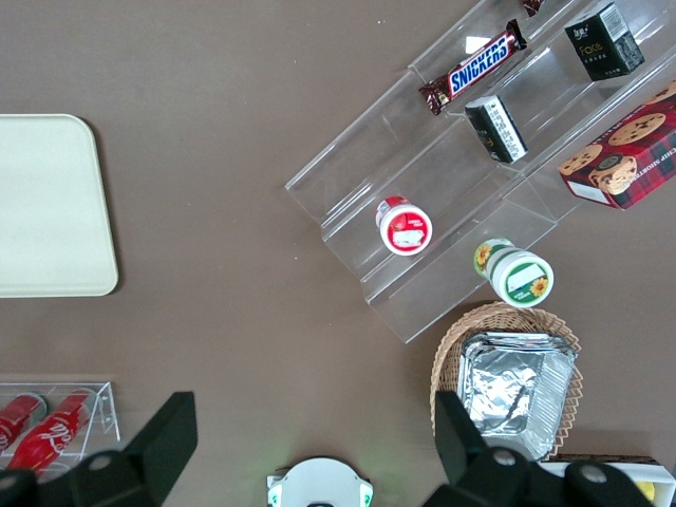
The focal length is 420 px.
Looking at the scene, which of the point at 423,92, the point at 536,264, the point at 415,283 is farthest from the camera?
the point at 415,283

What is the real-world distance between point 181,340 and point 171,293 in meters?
0.079

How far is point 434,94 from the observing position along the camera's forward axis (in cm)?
49.1

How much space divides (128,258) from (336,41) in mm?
415

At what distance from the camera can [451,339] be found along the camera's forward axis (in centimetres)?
61.4

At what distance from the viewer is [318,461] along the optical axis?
707mm

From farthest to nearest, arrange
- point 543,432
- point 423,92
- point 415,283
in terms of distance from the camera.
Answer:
point 543,432
point 415,283
point 423,92

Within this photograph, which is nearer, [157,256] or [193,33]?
[193,33]

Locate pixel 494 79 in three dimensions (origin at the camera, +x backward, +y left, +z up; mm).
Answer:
(-527, -188, 214)

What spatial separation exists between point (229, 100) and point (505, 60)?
342mm

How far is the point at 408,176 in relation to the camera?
579 mm

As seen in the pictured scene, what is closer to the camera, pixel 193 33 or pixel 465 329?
pixel 193 33

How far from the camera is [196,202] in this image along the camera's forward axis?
58.5 cm

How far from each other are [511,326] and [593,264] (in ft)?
0.500

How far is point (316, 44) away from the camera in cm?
53.1

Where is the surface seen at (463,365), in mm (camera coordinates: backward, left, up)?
(-620, -175, -171)

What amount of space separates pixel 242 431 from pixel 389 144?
0.517m

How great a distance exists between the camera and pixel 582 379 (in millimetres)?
681

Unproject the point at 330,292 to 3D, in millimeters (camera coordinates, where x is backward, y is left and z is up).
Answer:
(-632, 22, -63)

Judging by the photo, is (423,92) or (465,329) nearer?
(423,92)

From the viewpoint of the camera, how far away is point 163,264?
611 mm

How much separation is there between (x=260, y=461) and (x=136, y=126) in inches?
22.10

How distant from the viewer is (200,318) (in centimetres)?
63.8
